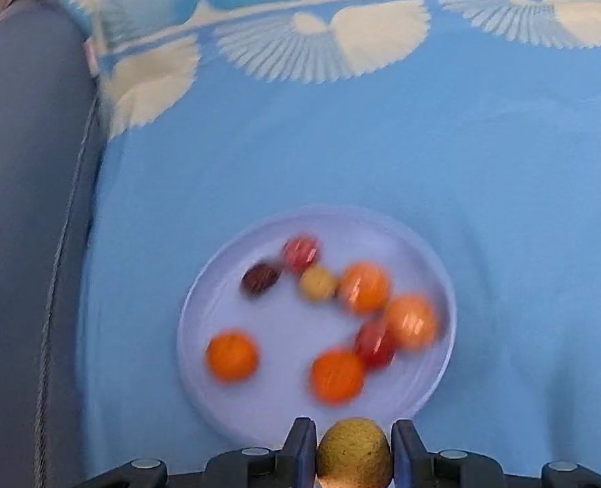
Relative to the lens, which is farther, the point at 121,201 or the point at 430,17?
the point at 430,17

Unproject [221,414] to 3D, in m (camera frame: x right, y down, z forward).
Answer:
(-0.056, 0.116, 0.330)

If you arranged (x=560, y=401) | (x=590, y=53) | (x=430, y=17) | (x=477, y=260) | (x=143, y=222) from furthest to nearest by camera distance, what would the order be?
1. (x=430, y=17)
2. (x=590, y=53)
3. (x=143, y=222)
4. (x=477, y=260)
5. (x=560, y=401)

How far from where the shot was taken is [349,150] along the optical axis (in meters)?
0.488

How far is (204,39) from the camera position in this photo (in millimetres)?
629

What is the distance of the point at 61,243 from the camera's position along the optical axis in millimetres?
434

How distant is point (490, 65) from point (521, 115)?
0.097 m

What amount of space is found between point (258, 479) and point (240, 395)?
25.4 cm

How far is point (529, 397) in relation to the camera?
0.305 meters

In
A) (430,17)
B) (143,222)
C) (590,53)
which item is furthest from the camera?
(430,17)

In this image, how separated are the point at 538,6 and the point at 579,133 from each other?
0.921 ft

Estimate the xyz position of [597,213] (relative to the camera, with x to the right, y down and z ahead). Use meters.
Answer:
(0.260, -0.034, 0.389)

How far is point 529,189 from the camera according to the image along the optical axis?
419mm

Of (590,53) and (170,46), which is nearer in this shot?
(590,53)

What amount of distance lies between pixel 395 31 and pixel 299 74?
14.2cm

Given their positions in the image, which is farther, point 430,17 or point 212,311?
point 430,17

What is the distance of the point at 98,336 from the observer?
39.5 centimetres

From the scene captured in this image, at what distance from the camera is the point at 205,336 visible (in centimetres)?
37.3

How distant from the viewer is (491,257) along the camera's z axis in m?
0.384

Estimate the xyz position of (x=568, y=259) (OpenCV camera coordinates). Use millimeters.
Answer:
(216, 8, 367)

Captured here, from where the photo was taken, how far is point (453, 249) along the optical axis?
39.6cm

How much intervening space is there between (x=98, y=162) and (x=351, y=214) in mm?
323

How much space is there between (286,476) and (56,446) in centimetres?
29.2
